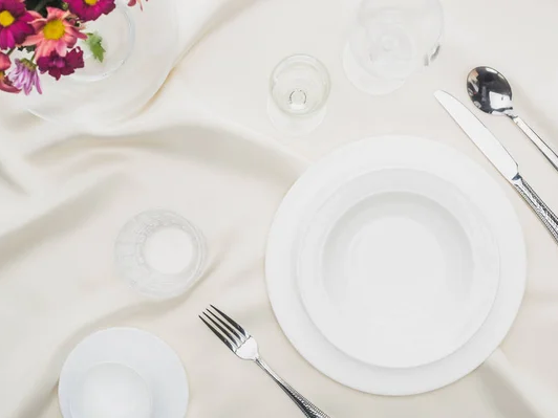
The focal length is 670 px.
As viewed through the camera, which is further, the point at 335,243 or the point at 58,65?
the point at 335,243

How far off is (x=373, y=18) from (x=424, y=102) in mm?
123

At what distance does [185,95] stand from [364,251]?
298 millimetres

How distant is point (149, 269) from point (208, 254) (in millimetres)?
78

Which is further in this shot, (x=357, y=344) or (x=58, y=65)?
(x=357, y=344)

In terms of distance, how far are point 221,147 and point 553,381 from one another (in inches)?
20.0

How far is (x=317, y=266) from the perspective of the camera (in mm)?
791

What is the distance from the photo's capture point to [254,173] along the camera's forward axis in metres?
0.86

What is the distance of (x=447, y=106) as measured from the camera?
83 cm

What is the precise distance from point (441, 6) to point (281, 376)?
50 centimetres

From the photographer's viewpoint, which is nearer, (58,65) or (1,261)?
(58,65)

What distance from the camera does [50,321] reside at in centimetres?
87

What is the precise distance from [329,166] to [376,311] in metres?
0.19

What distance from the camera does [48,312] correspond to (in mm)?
866

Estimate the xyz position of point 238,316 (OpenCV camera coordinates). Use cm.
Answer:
(-5, 14, 85)

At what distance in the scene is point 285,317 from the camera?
0.83 metres

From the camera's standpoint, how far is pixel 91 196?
33.9 inches

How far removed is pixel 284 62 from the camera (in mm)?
837

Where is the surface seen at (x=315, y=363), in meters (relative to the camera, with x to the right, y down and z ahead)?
(0.04, 0.19, 0.82)

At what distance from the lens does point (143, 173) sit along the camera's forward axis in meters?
0.87

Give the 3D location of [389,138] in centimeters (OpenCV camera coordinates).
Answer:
(13, -9, 82)
